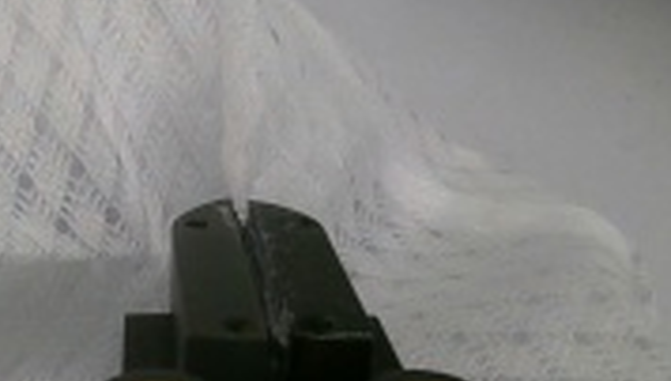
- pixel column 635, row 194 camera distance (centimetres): 19.8
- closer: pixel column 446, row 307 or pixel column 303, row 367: pixel column 303, row 367
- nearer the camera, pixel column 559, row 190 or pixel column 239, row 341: pixel column 239, row 341
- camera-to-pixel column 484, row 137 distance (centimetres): 18.4
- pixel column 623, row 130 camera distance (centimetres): 20.6
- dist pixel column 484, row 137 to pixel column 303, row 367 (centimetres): 11.2
